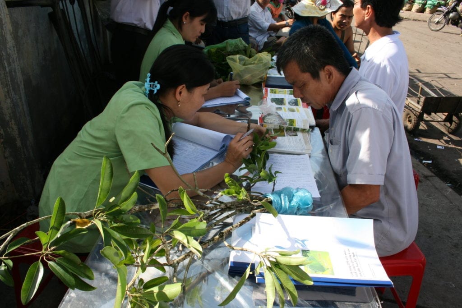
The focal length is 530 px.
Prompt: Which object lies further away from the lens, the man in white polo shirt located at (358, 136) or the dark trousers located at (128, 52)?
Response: I'd go with the dark trousers.

